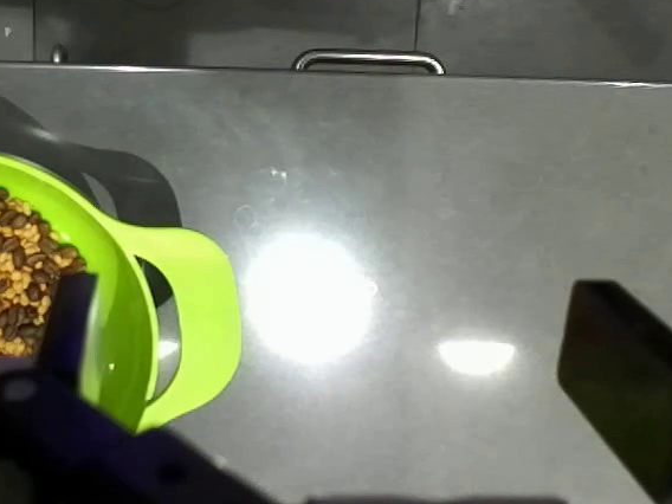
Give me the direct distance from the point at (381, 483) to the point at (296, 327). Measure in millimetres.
Just about 110 millimetres.
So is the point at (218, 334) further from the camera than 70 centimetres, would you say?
No
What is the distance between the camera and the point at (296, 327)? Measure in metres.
Roughly 0.494 metres.
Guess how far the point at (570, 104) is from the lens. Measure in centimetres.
The camera is 50.5 centimetres from the point at (570, 104).
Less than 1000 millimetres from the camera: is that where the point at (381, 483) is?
Yes
